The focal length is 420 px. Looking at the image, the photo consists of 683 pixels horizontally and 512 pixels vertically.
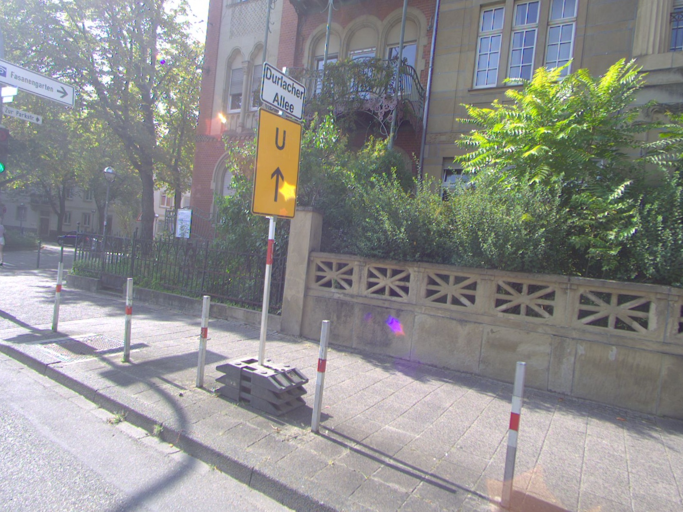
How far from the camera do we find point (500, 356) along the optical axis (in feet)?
17.9

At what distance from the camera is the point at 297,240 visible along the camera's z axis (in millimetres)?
6915

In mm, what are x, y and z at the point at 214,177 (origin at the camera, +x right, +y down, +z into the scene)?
(-4765, -2848, 15713)

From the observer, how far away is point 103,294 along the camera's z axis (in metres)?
9.28

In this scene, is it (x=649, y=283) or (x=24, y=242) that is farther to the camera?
(x=24, y=242)

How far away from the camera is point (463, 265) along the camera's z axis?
5.71 m

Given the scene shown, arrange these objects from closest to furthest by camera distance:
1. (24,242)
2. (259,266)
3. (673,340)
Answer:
1. (673,340)
2. (259,266)
3. (24,242)

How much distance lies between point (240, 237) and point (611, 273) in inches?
245

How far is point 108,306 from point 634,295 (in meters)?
8.50

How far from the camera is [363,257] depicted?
6.36m

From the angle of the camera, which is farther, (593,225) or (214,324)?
(214,324)

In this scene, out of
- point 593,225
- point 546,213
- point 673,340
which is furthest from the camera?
point 546,213

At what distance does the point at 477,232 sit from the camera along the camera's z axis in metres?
5.81

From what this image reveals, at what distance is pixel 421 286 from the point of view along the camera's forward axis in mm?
6027

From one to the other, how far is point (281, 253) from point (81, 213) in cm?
5298

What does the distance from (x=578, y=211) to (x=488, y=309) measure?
1711 millimetres

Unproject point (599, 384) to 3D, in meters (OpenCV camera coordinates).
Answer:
(2.96, 1.43, 4.96)

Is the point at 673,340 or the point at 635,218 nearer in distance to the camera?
the point at 673,340

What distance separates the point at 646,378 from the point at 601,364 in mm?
421

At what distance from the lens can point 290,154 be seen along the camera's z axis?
400 centimetres

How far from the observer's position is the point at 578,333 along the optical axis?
509 cm

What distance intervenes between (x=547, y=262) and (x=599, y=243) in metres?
0.67

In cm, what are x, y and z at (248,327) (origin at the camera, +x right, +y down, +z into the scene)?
(-160, 119, 712)
